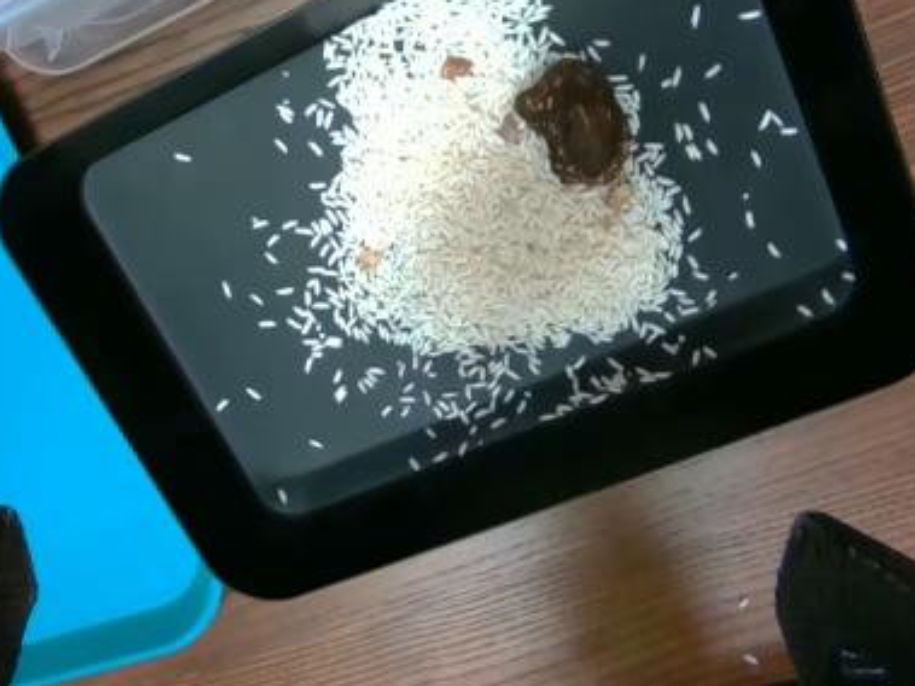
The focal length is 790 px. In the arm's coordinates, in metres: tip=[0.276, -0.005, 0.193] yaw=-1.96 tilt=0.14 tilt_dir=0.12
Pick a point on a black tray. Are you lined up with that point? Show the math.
Black tray: pixel (126, 233)
Where the gripper would land: (441, 196)
Gap right in the picture ≈ -0.119 m
Gap up in the picture ≈ -0.018 m
Picture right, in the arm's axes = (cos(yaw), sin(yaw)) = (cos(-1.96), sin(-1.96)) = (-0.379, -0.925)
Picture up, in the arm's axes = (-sin(yaw), cos(yaw)) = (0.925, -0.379)
Move = gap right · picture right + gap up · picture up = -0.119 · (-0.379, -0.925) + (-0.018) · (0.925, -0.379) = (0.028, 0.117) m
Target = tip + move = (0.276, -0.005) + (0.028, 0.117) = (0.304, 0.112) m
Length of the move = √(0.028² + 0.117²) = 0.120 m
Lined up (within 0.02 m)? 0.120 ≥ 0.02, so no
